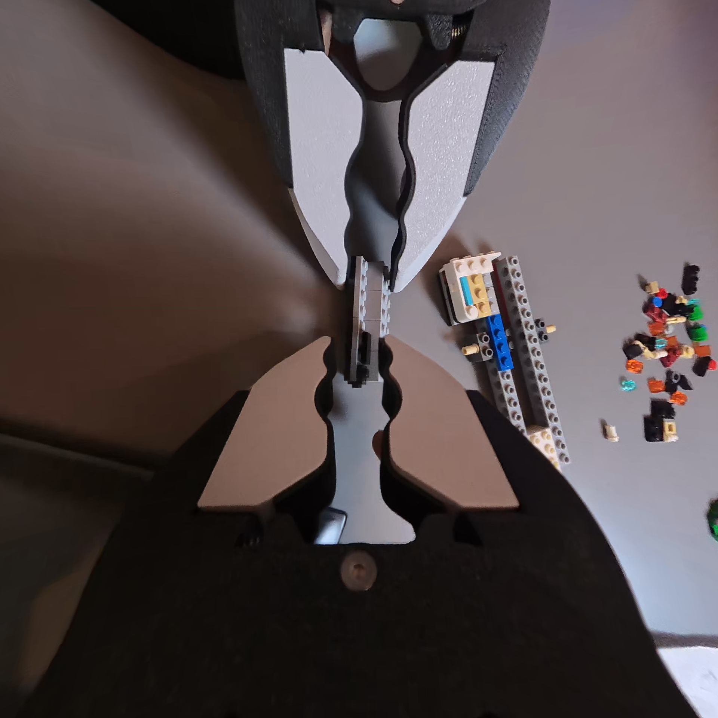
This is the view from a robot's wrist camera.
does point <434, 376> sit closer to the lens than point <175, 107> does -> Yes.
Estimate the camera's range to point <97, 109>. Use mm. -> Around 147 mm.
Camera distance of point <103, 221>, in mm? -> Around 145 mm.
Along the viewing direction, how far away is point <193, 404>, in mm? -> Around 148 mm.
